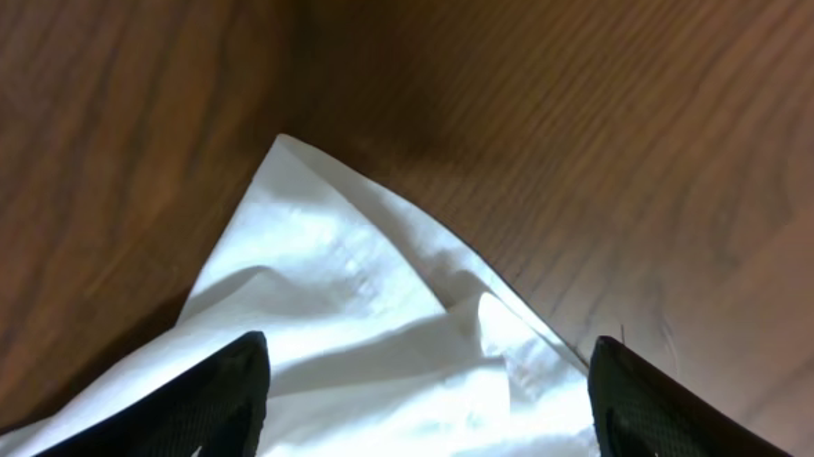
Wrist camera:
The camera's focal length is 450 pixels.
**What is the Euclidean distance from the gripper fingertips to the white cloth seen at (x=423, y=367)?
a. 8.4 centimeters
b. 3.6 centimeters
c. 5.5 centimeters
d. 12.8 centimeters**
a

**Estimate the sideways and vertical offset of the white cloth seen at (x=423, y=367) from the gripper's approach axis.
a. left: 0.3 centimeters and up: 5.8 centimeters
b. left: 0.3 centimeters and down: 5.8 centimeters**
b

